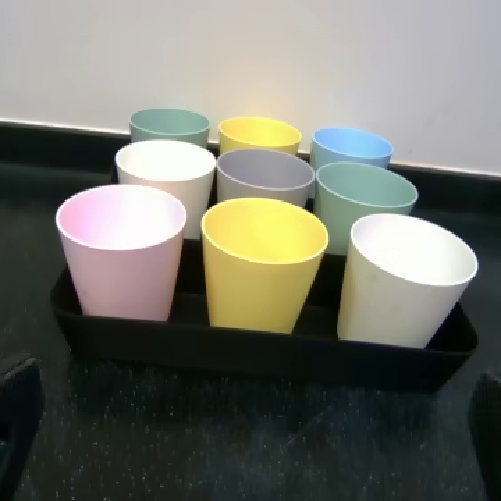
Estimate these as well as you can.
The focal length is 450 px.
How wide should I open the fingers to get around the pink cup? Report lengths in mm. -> Around 65 mm
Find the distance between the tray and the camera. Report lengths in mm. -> Around 268 mm
